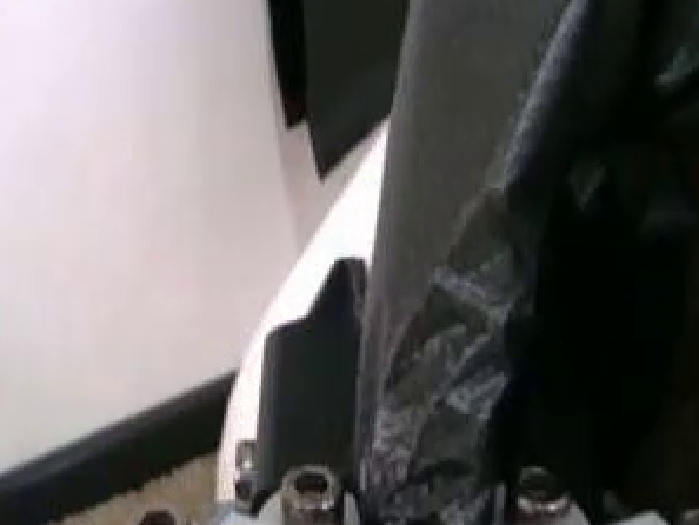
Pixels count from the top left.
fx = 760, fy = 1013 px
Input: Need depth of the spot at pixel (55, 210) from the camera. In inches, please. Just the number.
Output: 16.0
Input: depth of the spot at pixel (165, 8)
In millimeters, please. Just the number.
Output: 381
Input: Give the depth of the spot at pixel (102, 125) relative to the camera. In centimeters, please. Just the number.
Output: 39.6
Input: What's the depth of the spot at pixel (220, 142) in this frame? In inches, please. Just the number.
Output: 17.1
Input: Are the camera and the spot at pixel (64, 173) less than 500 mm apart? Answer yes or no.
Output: yes
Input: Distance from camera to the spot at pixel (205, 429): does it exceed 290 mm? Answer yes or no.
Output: yes
